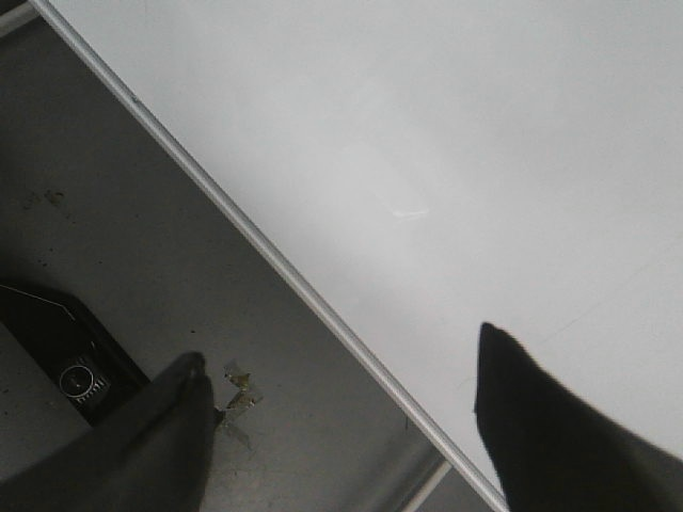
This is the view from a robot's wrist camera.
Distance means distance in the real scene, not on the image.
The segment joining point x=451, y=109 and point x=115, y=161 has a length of 991 mm.
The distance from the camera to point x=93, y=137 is 1143 mm.
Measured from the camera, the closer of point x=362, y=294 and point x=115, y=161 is point x=362, y=294.
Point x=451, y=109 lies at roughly 318 mm from the camera.
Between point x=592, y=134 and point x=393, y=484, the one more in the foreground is point x=592, y=134.
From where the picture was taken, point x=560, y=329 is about 341 mm away.
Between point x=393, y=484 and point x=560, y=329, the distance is 886 mm.
